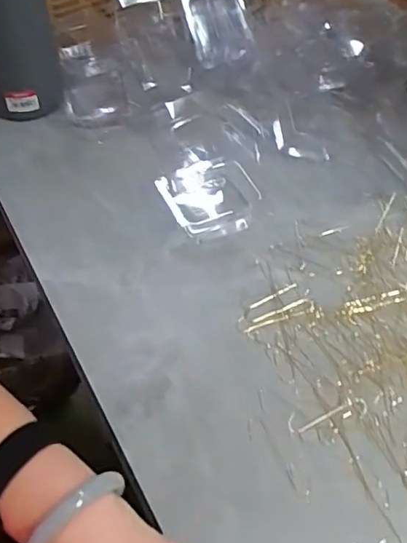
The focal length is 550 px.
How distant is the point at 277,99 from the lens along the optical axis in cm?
62.1

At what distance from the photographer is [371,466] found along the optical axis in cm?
40.6

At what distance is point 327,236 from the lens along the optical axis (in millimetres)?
522

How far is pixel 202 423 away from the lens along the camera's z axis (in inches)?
16.52

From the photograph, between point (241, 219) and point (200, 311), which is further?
point (241, 219)

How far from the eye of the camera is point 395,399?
1.421 ft

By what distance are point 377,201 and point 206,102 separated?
0.700ft

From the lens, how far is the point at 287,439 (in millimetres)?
415

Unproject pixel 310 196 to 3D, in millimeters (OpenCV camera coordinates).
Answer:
(107, -76, 542)

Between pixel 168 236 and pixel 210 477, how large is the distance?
21.6cm

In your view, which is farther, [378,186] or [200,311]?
[378,186]

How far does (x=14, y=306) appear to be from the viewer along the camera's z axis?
84.1 cm

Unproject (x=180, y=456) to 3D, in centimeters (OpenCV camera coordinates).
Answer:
(-1.6, 13.1, 40.9)

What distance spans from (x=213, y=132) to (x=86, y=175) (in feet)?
0.499

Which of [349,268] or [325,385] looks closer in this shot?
[325,385]

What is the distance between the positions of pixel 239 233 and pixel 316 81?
9.18 inches

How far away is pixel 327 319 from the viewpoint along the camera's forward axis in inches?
18.51

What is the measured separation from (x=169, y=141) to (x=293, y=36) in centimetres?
21.2

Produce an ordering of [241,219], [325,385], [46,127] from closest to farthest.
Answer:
[325,385] < [241,219] < [46,127]

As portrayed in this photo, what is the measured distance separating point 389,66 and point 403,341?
0.353 meters

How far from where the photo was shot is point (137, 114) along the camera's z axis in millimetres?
593

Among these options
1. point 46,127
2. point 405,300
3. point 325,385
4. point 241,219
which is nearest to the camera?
point 325,385

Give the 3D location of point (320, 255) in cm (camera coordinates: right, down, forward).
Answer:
(10.9, -1.6, 51.0)
